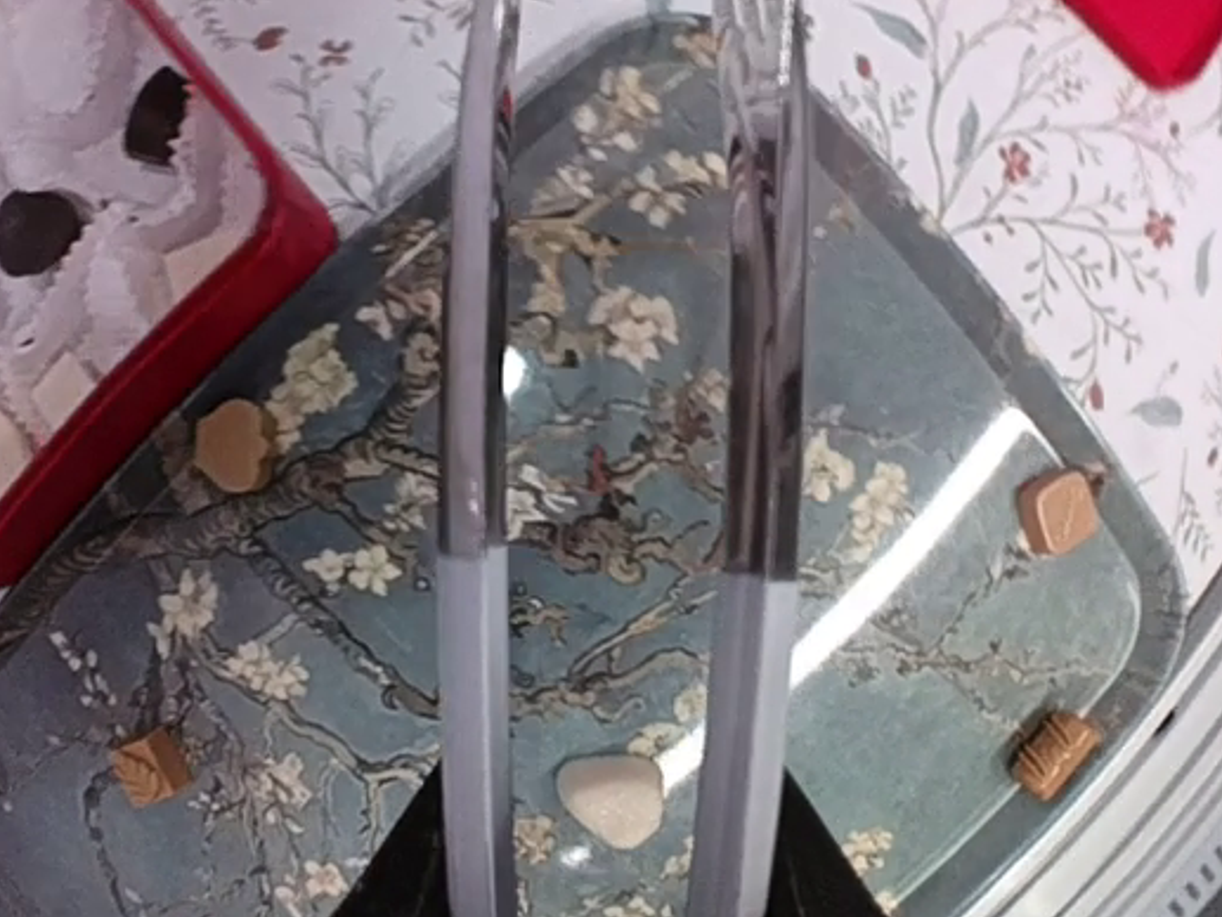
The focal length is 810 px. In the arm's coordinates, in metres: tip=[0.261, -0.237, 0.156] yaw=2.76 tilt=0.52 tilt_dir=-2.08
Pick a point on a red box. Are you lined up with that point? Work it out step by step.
Red box: at (289, 244)
Where the gripper would land: (575, 581)
Gap right in the picture: about -0.078 m
Gap up in the picture: about 0.095 m
Picture right, in the arm's axes = (cos(yaw), sin(yaw)) = (cos(2.76), sin(2.76)) = (-0.928, 0.372)
Picture up, in the arm's axes = (-sin(yaw), cos(yaw)) = (-0.372, -0.928)
Move = gap right * picture right + gap up * picture up = -0.078 * (-0.928, 0.372) + 0.095 * (-0.372, -0.928) = (0.037, -0.117) m
New position = tip + move = (0.261, -0.237) + (0.037, -0.117) = (0.298, -0.354) m
Distance to move = sqrt(0.037^2 + (-0.117)^2) = 0.123 m
Lined up (within 0.02 m)? 0.123 >= 0.02, so no
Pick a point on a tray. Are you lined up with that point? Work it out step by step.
Tray: at (230, 622)
Where the gripper would land: (575, 581)
Gap right in the picture: about -0.110 m
Gap up in the picture: about -0.017 m
Picture right, in the arm's axes = (cos(yaw), sin(yaw)) = (cos(2.76), sin(2.76)) = (-0.928, 0.372)
Picture up, in the arm's axes = (-sin(yaw), cos(yaw)) = (-0.372, -0.928)
Move = gap right * picture right + gap up * picture up = -0.110 * (-0.928, 0.372) + (-0.017) * (-0.372, -0.928) = (0.108, -0.025) m
New position = tip + move = (0.261, -0.237) + (0.108, -0.025) = (0.369, -0.262) m
Distance to move = sqrt(0.108^2 + (-0.025)^2) = 0.111 m
Lined up (within 0.02 m)? 0.111 >= 0.02, so no
